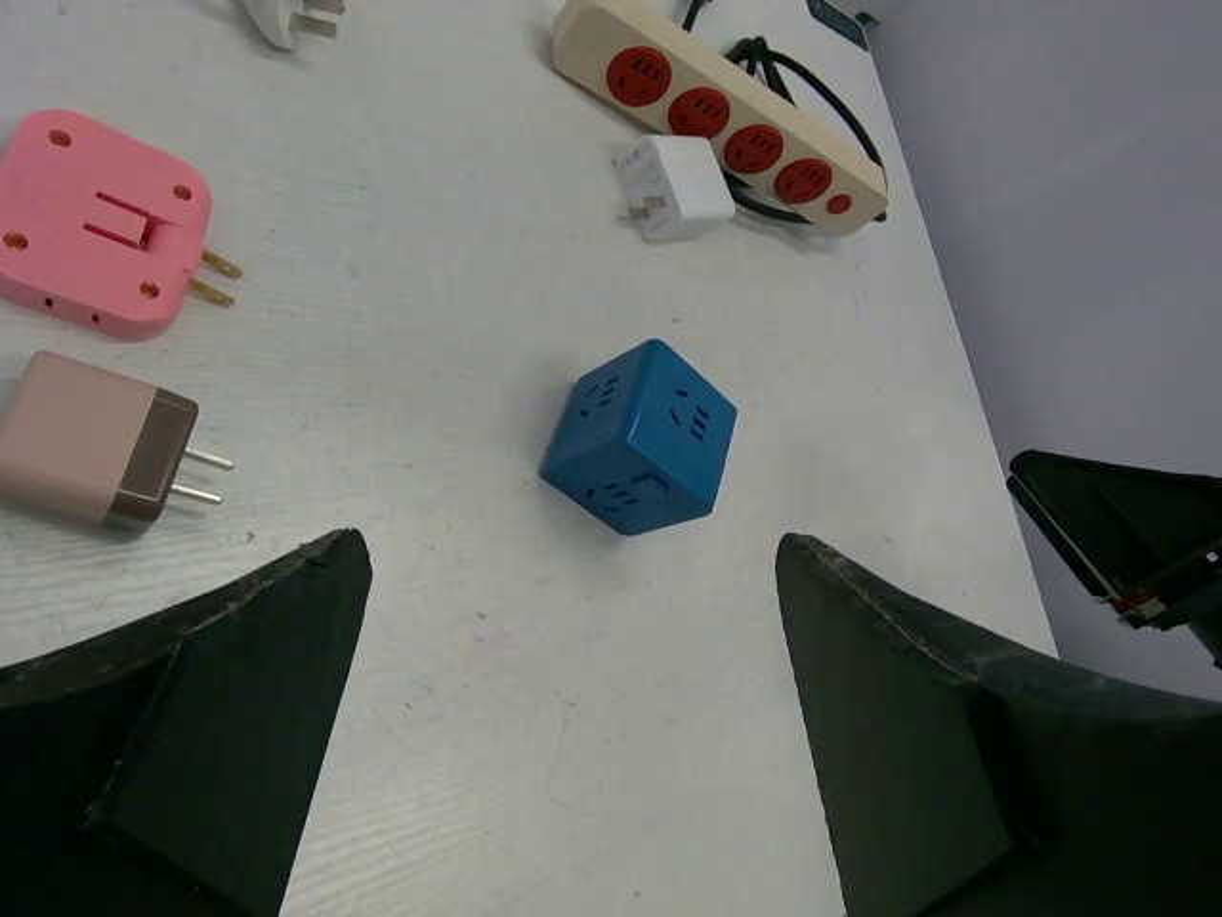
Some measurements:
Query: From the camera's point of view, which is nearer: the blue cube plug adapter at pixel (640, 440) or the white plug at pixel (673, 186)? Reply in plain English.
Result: Of the blue cube plug adapter at pixel (640, 440) and the white plug at pixel (673, 186), the one in front from the camera's view is the blue cube plug adapter.
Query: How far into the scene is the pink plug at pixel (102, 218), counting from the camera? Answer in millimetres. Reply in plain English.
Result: The estimated depth of the pink plug at pixel (102, 218) from the camera is 237 millimetres.
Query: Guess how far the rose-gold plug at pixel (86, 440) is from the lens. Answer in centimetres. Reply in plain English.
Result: From the viewpoint of this photo, the rose-gold plug at pixel (86, 440) is 21.0 centimetres away.
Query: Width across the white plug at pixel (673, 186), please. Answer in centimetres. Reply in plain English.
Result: Side to side, the width of the white plug at pixel (673, 186) is about 6.0 centimetres.
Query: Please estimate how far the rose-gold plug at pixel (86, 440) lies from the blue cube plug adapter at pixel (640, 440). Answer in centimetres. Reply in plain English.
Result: Taking depth into account, the rose-gold plug at pixel (86, 440) and the blue cube plug adapter at pixel (640, 440) are 18.9 centimetres apart.
